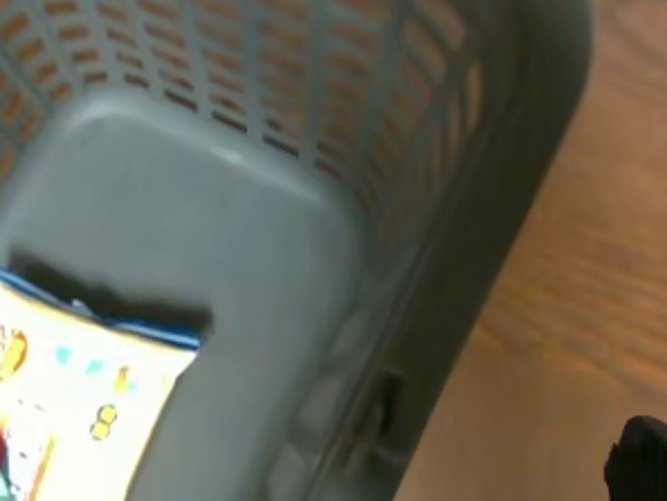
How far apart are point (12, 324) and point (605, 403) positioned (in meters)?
0.35

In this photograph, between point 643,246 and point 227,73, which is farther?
point 643,246

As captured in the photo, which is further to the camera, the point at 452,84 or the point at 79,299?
the point at 79,299

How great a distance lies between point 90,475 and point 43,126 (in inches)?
8.65

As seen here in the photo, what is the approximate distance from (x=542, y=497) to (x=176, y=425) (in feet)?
0.71

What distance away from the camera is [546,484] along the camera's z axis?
0.45m

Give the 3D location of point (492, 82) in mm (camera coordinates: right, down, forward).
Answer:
(48, -52, 227)

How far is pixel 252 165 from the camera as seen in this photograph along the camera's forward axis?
45.6 centimetres

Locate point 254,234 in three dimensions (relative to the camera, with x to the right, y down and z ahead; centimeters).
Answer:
(-4.9, -1.0, 44.7)

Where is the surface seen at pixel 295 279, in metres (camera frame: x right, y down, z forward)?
(-0.024, 0.017, 0.440)

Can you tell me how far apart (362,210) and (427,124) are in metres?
0.14

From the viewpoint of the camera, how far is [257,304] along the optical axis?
43.5 cm

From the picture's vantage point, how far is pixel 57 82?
1.433 ft

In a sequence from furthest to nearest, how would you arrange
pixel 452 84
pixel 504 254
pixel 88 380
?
pixel 88 380 > pixel 452 84 > pixel 504 254

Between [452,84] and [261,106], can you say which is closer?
[452,84]

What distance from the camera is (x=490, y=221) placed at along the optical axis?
199 mm

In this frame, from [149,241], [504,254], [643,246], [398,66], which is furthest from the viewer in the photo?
[643,246]

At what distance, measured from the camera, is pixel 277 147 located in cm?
44.5

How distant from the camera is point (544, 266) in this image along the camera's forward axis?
0.48 metres

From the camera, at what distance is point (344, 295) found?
43.7 cm

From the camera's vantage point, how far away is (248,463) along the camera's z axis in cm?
41.3

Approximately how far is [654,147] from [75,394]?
39.2 cm

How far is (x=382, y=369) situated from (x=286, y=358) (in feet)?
0.80
